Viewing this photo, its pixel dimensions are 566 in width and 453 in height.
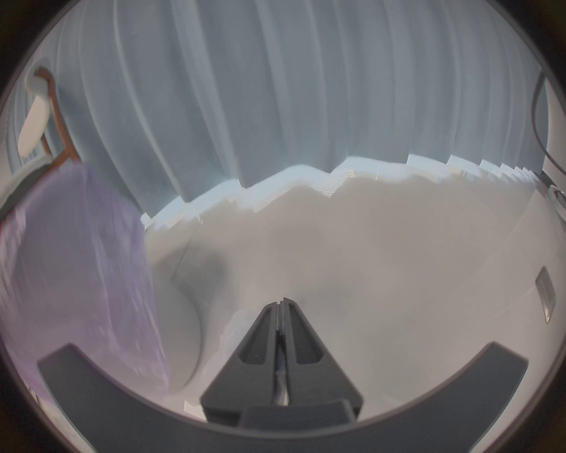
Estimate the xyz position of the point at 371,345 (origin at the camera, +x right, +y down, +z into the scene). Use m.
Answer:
(0.097, 0.128, 0.125)

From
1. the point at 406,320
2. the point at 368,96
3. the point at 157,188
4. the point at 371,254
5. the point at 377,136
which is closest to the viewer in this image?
the point at 406,320

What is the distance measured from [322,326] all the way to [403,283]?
0.12m

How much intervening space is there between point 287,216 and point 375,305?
8.79 inches

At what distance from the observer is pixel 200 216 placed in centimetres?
41.5

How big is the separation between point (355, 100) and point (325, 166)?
0.624 ft

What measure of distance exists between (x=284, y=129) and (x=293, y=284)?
37.3 cm

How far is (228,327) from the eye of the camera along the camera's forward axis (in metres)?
0.19

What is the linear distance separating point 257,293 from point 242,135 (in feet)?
1.08

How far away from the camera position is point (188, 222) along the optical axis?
413 mm

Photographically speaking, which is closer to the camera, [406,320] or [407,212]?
[406,320]

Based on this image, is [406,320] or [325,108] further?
[325,108]

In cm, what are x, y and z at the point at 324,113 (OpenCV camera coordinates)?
(9.5, -25.4, 29.0)

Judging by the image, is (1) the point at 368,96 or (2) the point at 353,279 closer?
(2) the point at 353,279

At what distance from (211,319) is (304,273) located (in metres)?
0.16

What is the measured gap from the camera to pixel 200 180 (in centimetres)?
42.1

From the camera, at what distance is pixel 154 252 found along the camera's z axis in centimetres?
36.0

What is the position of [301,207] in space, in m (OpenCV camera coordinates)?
(0.040, -0.042, 0.323)

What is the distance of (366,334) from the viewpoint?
0.442 ft

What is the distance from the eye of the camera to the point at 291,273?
225mm

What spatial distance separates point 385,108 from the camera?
261 mm

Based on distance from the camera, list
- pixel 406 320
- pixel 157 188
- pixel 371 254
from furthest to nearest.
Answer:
pixel 157 188
pixel 371 254
pixel 406 320

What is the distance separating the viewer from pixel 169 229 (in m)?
0.42
